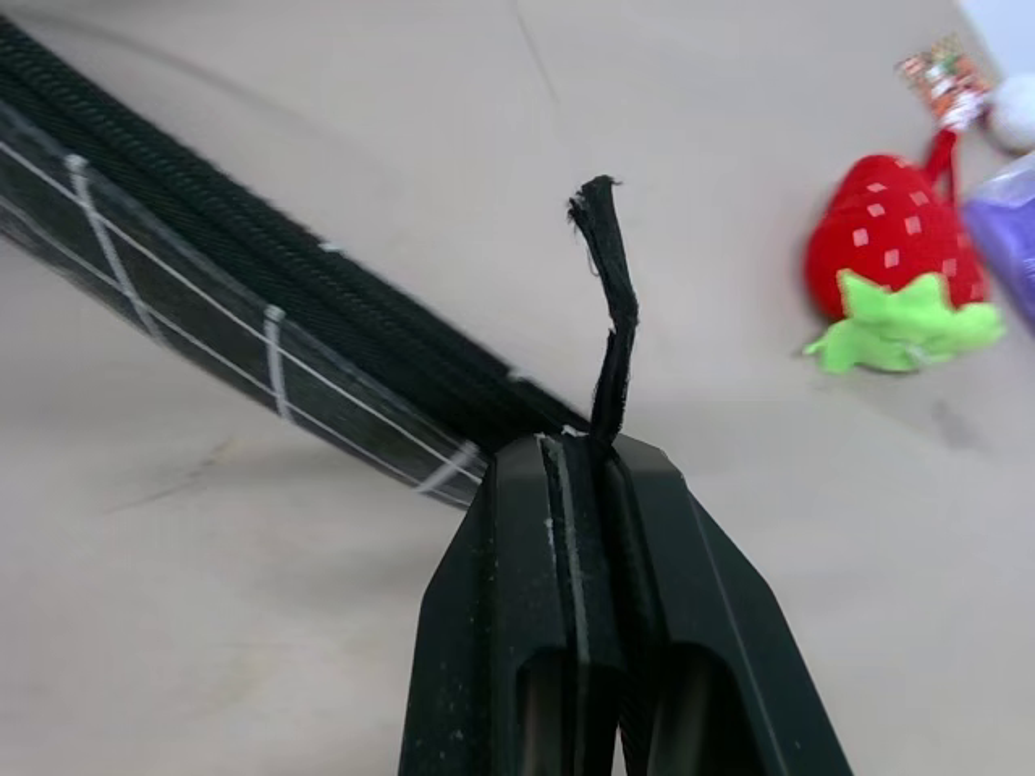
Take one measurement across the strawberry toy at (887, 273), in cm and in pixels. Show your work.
Real size ≈ 10.9 cm
Opposite edges: (860, 161), (911, 370)
Apparent size = sqrt((911 - 860)^2 + (370 - 161)^2) = 215 px
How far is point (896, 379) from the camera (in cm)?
32.2
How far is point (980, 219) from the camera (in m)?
0.373
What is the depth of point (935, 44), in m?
0.453
